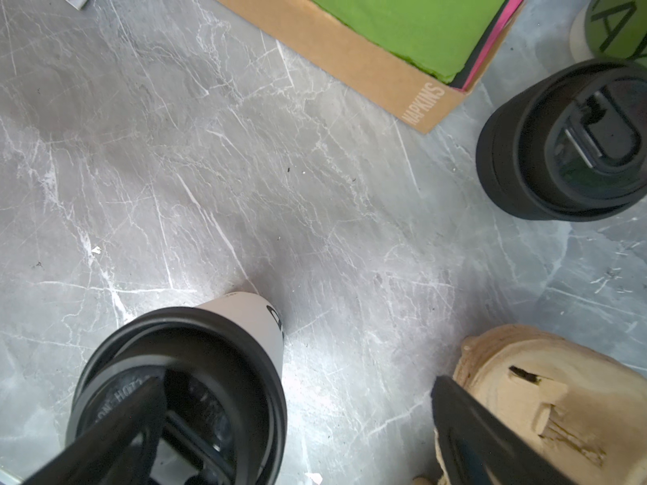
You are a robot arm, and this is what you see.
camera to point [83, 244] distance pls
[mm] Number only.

211

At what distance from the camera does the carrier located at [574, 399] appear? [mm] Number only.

193

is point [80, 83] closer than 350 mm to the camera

yes

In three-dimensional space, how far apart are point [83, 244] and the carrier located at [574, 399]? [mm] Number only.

375

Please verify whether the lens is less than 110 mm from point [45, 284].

no

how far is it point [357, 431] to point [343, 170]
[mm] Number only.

192

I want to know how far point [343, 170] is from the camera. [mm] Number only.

216

